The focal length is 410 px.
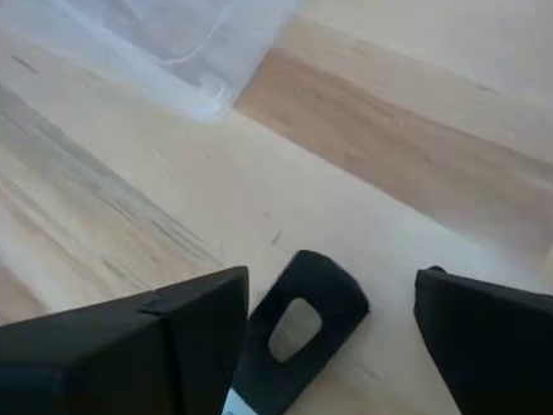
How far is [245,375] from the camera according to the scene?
118 mm

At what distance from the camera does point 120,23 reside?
186 mm

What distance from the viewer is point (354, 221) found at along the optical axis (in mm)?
121

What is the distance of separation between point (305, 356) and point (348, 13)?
0.380ft

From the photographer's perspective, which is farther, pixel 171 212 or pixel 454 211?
pixel 171 212

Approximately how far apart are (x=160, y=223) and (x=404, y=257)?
8.3cm

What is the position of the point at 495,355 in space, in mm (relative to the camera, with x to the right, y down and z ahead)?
(41, 28, 74)

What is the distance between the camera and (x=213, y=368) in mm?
80

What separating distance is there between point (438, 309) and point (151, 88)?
0.134m

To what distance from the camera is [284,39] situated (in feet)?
0.497

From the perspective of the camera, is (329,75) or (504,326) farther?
(329,75)

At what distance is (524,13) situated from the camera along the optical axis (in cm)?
12.3

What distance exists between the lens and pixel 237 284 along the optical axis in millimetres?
96

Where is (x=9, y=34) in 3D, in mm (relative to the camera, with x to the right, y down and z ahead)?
(-133, -86, 212)

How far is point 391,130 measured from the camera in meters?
0.126

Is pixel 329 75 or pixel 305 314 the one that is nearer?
pixel 305 314

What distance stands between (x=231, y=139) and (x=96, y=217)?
0.194ft
